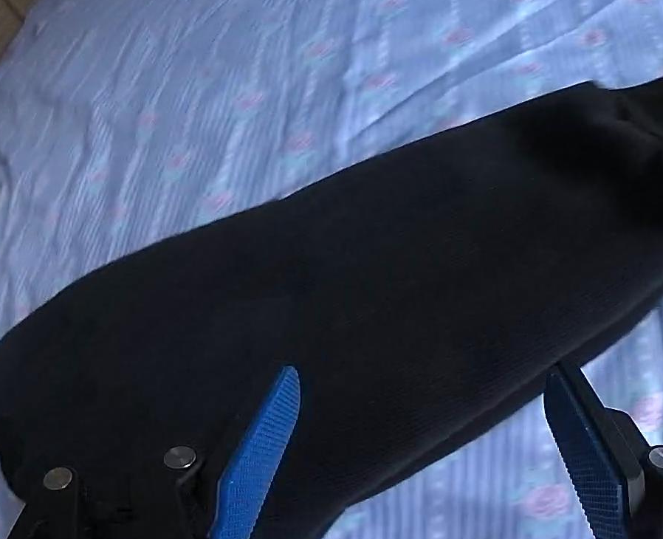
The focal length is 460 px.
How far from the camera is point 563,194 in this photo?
0.209 m

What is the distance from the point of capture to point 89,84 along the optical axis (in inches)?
18.03

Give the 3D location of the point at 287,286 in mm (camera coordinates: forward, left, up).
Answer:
(241, 23, -9)

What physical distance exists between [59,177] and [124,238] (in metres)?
0.149

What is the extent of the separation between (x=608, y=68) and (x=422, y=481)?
285 mm

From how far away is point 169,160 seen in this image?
345 mm

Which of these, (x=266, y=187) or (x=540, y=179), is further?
(x=266, y=187)

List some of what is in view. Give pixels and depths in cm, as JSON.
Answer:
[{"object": "pants", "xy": [371, 289], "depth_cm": 22.5}]

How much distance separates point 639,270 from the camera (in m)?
0.186

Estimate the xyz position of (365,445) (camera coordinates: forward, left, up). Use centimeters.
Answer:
(20.2, -1.3, -8.2)

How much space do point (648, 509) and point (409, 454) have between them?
148 mm

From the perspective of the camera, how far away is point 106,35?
19.83 inches

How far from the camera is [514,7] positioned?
11.81 inches

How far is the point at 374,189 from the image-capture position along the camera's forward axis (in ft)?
0.809

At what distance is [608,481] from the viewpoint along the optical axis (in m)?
0.067

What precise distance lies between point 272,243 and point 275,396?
0.156m

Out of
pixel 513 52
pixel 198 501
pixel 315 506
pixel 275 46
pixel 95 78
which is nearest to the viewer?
pixel 198 501

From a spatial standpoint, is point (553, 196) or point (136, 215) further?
point (136, 215)
